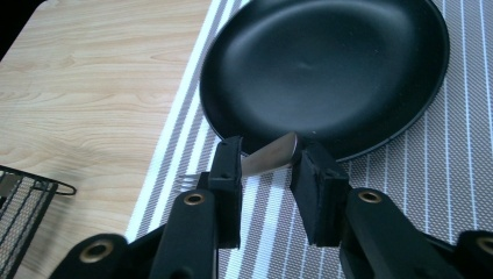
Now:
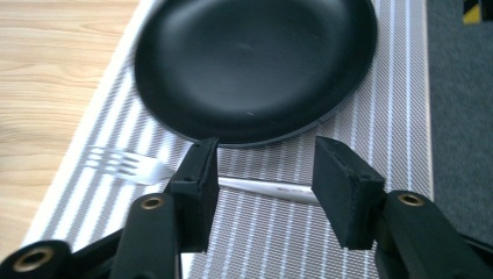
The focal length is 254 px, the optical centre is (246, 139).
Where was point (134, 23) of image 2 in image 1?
[196, 51]
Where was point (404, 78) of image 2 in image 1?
[482, 86]
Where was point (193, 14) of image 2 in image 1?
[251, 38]
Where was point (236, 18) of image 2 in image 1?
[292, 38]
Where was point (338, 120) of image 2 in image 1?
[408, 135]
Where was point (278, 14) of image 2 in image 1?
[334, 31]
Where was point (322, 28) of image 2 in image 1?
[383, 41]
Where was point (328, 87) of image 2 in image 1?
[395, 103]
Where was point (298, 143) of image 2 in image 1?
[365, 160]
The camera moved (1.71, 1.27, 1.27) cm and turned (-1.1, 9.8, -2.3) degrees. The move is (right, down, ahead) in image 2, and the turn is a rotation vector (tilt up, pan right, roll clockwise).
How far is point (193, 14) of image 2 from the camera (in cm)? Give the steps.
Same point in image 1: (251, 38)
Lens distortion: small
Corrected for the turn = (251, 38) rotated by (1.1, -9.8, 2.3) degrees = (211, 31)
Parallax in x = 211 - 193 = 18 px
Pixels from centre = 211 - 246 = -35 px
Depth = (focal length * move right - pixels from centre * move ahead) / parallax = (254 * 1.71 - (-35) * 1.27) / 18 = (434.34 - (-44.45)) / 18 = 478.79 / 18 = 26.6 cm
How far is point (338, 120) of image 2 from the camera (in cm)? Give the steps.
Same point in image 1: (408, 135)
Lens distortion: small
Corrected for the turn = (408, 135) rotated by (1.1, -9.8, 2.3) degrees = (353, 136)
Parallax in y = 136 - 120 = 16 px
Pixels from centre = 136 - 139 = -3 px
Depth = (focal length * move down - pixels from centre * move ahead) / parallax = (254 * 1.27 - (-3) * 1.27) / 16 = (322.58 - (-3.81)) / 16 = 326.39 / 16 = 20.4 cm
